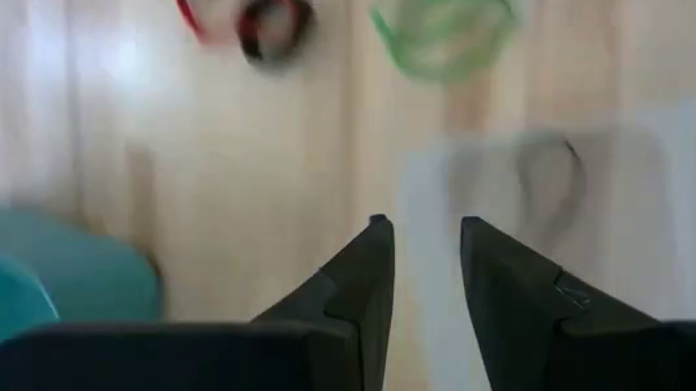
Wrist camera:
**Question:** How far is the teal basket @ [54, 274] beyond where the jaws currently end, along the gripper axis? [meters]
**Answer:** 0.098

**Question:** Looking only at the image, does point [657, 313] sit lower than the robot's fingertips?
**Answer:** yes

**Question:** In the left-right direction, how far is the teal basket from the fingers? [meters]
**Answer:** 0.196 to the left

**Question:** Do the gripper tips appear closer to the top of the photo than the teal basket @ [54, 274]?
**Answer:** yes

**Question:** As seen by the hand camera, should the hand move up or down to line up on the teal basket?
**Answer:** down

